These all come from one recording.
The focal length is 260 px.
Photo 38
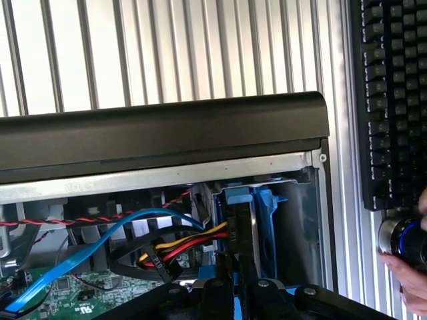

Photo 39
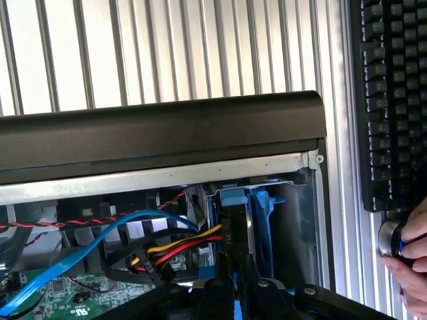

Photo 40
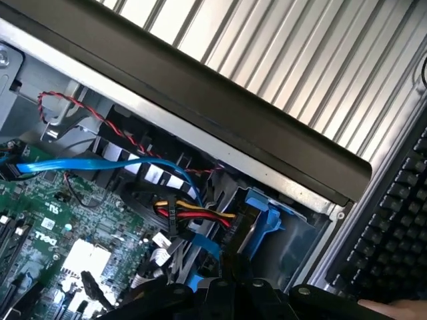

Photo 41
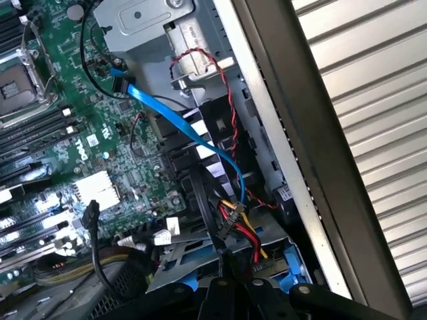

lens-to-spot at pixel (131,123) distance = 12.5 in.
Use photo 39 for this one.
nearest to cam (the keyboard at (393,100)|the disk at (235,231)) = The disk.
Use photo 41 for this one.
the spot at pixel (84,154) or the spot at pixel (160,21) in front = The spot at pixel (160,21).
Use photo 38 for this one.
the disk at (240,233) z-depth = 6.9 in.
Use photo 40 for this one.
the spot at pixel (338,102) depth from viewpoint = 13.6 in.
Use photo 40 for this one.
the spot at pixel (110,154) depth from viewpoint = 9.1 in.
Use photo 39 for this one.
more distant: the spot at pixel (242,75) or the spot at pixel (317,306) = The spot at pixel (242,75).
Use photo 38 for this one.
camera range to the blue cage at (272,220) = 7.8 in.
